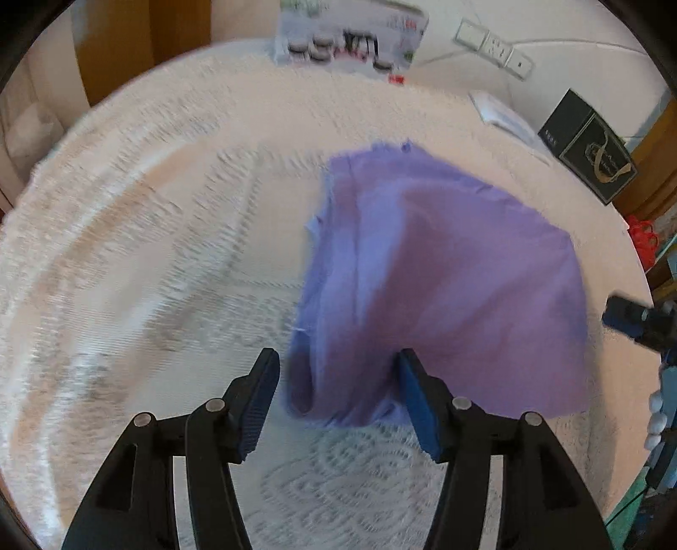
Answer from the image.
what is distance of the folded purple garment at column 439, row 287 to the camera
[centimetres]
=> 13.9cm.
